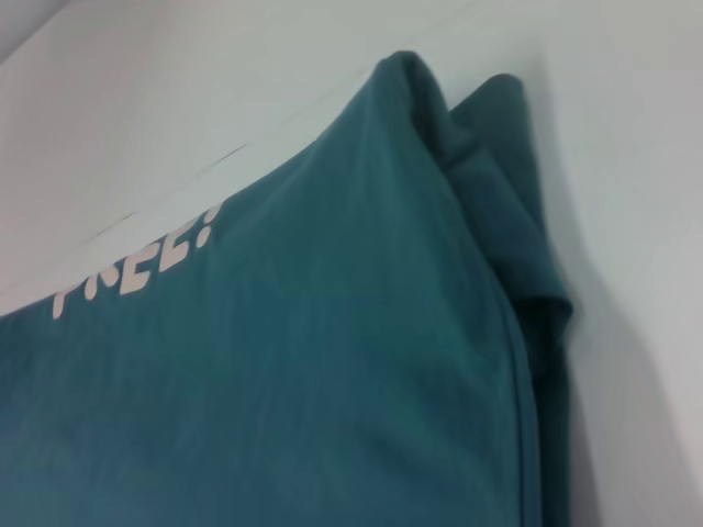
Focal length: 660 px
What is the distance between the camera and the shirt at [309, 331] in centimeters?
around 31.1 centimeters
Okay, the point at [644, 502] versus the point at [97, 458]: which one's closer to the camera?
the point at [644, 502]
Find the depth of the point at [581, 25]. [centimeters]
around 31.7 centimeters
Need the farther of the point at [141, 327] and the point at [297, 502] from the camera.
the point at [141, 327]
Which of these two is further from the camera: the point at [613, 450], the point at [405, 163]?
the point at [405, 163]
Give the 3D distance separating the shirt at [309, 331] and the point at [297, 502]. [centimeters]
around 7.6 centimeters
How much is the distance from the point at [141, 327] to the point at [405, 163] in centimeters?
around 21.6 centimeters
